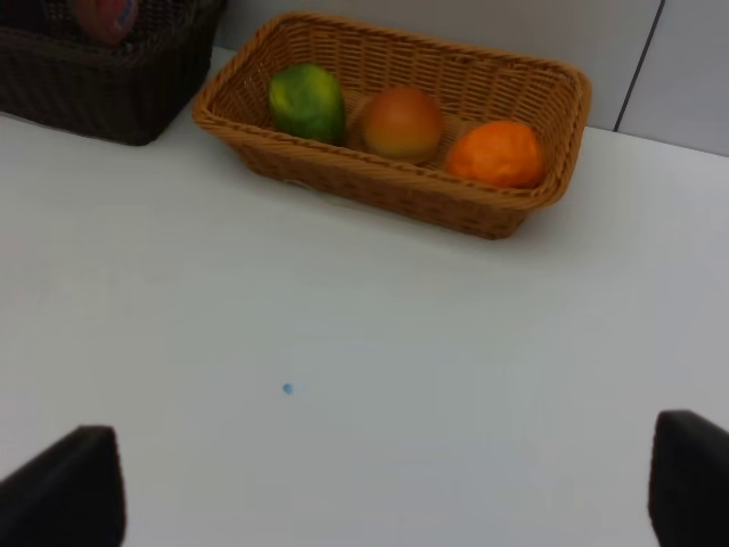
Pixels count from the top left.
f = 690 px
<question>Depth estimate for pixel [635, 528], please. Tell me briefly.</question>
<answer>Close to 15.3 inches.</answer>
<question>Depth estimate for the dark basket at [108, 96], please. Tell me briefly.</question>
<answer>That's 21.0 inches.</answer>
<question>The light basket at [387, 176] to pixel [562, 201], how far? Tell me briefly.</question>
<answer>I'd say 6.5 inches.</answer>
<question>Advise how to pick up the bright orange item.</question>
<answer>Grip gently around its sides, then lift straight up.</answer>
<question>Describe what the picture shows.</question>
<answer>A brown wicker basket holding a green item, a round brownish-orange item and a bright orange item sits on a white surface, with part of a dark basket at the upper left and dark gripper fingers at the lower corners.</answer>
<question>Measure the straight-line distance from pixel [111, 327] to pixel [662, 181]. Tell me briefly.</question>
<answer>They're about 17.9 inches apart.</answer>
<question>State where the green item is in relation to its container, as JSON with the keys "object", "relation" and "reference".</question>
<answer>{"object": "green item", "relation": "in", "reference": "brown wicker basket"}</answer>
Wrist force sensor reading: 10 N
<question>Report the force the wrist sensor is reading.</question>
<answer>10 N</answer>
